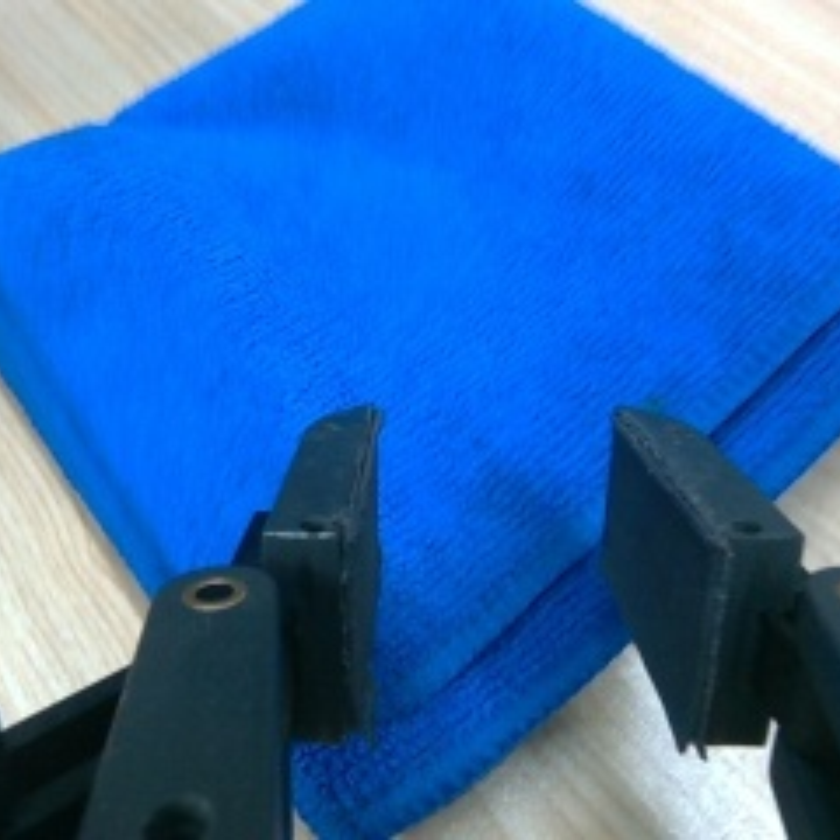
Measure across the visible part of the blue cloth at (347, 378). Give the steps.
Actual span ≈ 14.1 cm
Edges: (113, 542), (739, 106)
Span in the image = √((739 - 113)² + (542 - 106)²) = 763 px
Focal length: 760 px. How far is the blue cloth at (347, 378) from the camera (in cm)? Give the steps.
Distance from the camera = focal length × actual span / span in the image = 760 × 14.1 / 763 = 14.0 cm
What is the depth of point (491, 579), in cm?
9.9
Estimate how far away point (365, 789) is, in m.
0.091
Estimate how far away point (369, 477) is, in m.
0.081
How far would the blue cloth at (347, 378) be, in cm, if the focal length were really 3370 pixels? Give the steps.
Distance from the camera = focal length × actual span / span in the image = 3370 × 14.1 / 763 = 62.3 cm
